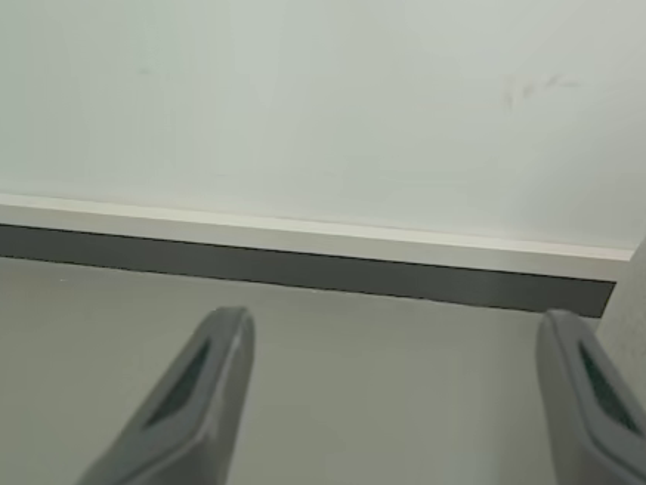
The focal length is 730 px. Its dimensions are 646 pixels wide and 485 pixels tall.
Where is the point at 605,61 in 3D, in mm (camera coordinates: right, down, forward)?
(193, -125, 484)

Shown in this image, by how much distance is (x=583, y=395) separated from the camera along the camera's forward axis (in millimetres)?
85

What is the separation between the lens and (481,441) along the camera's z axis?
0.510 metres

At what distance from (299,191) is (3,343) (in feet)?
0.862

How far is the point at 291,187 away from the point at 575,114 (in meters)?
0.230

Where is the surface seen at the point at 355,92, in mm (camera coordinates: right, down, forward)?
(24, -110, 537)

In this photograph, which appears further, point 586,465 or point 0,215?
point 0,215

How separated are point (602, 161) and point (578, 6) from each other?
0.398 ft

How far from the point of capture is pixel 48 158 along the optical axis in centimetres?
63.1

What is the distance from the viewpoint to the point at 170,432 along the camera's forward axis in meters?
0.085

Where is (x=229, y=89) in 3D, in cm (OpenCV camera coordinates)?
(-6.8, -11.4, 55.6)

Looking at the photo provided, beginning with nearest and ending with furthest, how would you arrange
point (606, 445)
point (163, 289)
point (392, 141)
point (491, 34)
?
point (606, 445), point (491, 34), point (392, 141), point (163, 289)

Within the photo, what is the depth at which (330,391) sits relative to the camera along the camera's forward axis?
552 millimetres

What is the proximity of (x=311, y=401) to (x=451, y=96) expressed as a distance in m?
0.248

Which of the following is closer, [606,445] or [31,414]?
[606,445]

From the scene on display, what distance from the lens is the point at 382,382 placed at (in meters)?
0.556

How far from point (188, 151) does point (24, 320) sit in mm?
194

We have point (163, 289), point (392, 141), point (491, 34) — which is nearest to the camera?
point (491, 34)

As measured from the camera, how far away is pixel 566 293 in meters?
0.598

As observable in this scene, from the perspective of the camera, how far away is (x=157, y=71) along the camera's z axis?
0.561m

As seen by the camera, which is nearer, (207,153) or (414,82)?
(414,82)

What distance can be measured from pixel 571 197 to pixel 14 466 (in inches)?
17.63

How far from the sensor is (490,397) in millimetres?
543
